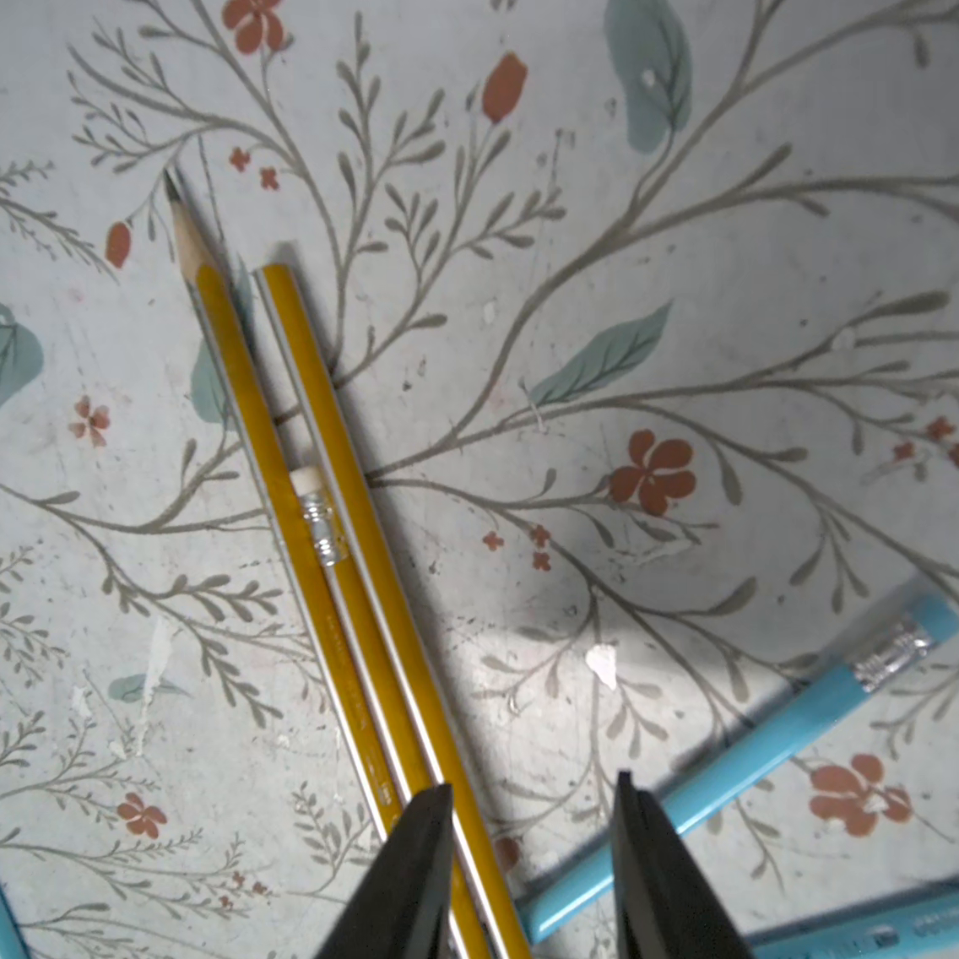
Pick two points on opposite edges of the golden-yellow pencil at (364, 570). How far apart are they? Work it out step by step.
True size: about 14.9 cm
Edge pixels: (259, 271), (500, 958)
Size in pixels = sqrt((500 - 259)^2 + (958 - 271)^2) = 728 px
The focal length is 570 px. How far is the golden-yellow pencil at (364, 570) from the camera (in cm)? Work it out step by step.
Distance = focal length * true size / size in pixels = 570 * 14.9 / 728 = 11.7 cm
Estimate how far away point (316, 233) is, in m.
0.110
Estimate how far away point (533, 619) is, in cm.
12.0
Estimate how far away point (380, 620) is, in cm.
11.9
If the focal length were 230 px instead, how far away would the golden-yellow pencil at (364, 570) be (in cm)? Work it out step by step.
Distance = focal length * true size / size in pixels = 230 * 14.9 / 728 = 4.7 cm
